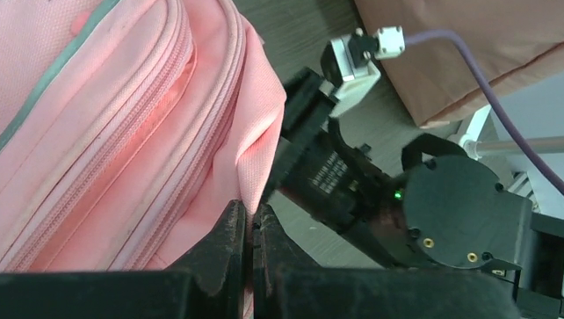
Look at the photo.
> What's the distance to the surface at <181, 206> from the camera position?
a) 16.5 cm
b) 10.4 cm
a
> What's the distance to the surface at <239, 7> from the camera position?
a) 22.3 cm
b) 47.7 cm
b
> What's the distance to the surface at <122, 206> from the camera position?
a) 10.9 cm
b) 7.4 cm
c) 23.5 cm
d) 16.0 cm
d
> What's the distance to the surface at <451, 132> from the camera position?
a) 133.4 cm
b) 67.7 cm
b
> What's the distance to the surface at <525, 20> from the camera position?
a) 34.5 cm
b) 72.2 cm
a
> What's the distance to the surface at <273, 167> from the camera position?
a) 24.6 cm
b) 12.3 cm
a
